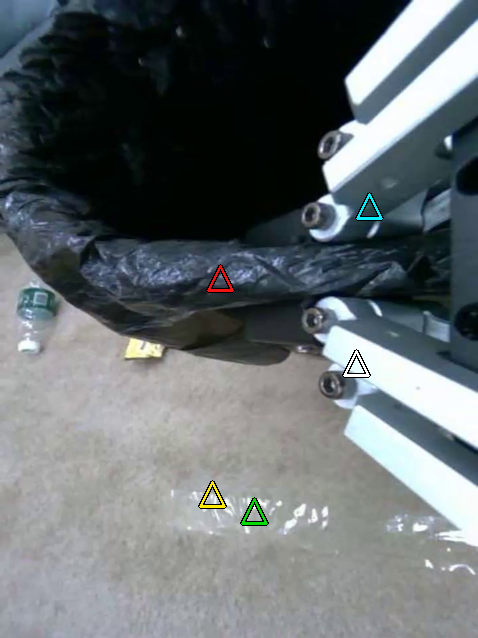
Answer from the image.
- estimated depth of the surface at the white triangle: 0.07 m
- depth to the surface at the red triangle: 0.10 m
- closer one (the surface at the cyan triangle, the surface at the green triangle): The surface at the cyan triangle
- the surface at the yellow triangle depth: 0.42 m
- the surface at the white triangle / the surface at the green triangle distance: 0.38 m
